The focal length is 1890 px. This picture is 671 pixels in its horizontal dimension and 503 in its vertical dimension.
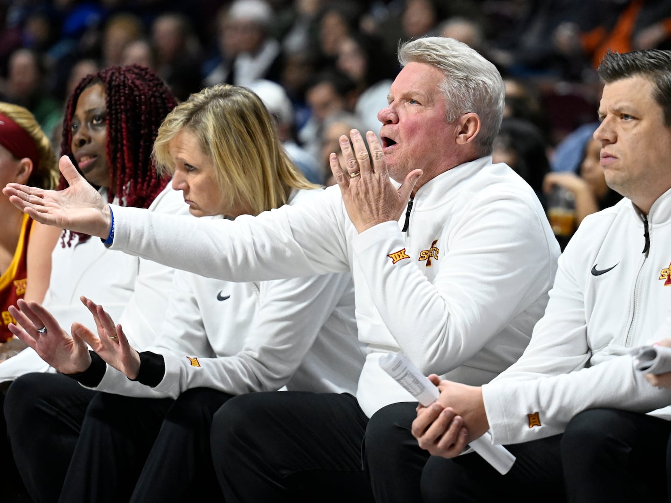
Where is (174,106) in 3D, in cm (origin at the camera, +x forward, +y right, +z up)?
(754, -64, 58)

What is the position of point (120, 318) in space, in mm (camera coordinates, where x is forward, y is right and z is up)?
(6958, -791, -246)

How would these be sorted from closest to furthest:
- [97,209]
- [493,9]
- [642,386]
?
[642,386]
[97,209]
[493,9]

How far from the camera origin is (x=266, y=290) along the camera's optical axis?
20.0 feet

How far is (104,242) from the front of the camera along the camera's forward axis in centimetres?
539

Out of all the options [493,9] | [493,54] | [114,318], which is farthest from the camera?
[493,9]

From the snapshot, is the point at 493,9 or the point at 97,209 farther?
the point at 493,9

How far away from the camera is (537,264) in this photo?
5291mm

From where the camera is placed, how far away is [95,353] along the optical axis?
5.79 meters

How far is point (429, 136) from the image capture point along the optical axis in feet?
18.1

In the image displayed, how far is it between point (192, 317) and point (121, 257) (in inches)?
31.3

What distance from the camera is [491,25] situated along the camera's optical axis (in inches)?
646

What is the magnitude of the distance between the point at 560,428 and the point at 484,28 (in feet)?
36.3

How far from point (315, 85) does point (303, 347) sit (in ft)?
28.5

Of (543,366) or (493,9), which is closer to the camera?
(543,366)

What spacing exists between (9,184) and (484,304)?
4.53ft

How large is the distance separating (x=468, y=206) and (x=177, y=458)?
1.11 meters

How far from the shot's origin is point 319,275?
6.10 m

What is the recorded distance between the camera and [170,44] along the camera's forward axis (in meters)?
18.0

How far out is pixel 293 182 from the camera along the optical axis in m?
6.49

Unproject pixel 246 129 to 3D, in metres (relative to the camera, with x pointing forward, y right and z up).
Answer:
(6.36, -0.30, 0.41)

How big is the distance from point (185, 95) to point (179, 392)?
8.00 meters

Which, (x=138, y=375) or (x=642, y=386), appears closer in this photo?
(x=642, y=386)
